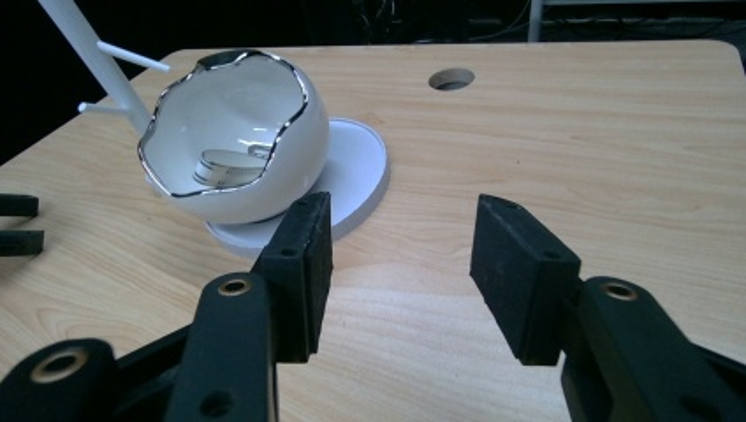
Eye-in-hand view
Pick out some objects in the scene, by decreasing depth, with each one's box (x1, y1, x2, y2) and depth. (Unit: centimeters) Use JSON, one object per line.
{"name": "white ceramic bowl", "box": [137, 49, 329, 223], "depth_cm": 32.8}
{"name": "white mug tree", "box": [39, 0, 389, 257], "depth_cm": 31.8}

